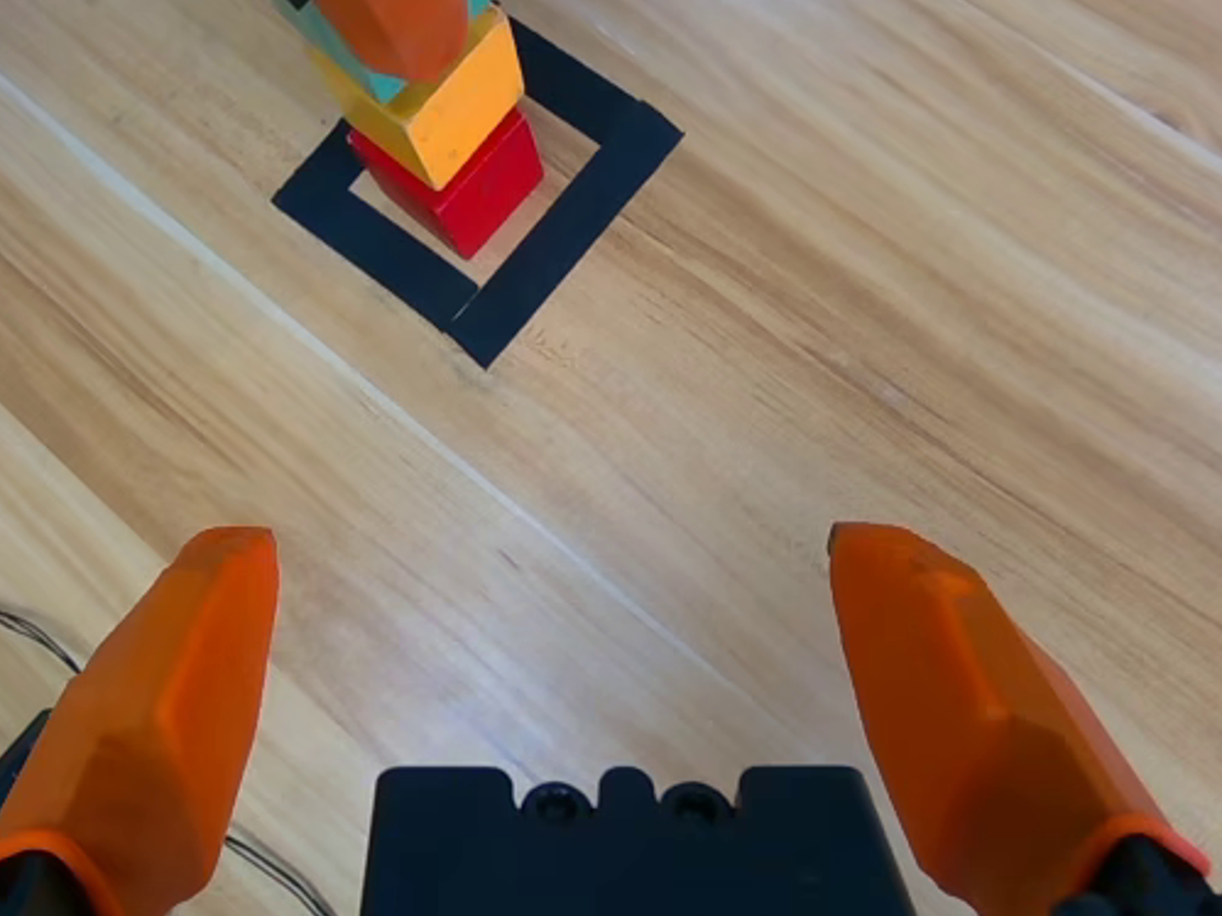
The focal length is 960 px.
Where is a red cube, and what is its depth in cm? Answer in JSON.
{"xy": [464, 214], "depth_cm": 29.9}
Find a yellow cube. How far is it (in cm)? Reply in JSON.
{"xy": [432, 128], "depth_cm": 25.5}
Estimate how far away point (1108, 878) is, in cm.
8.9
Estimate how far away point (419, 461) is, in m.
0.317
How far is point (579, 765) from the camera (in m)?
0.296
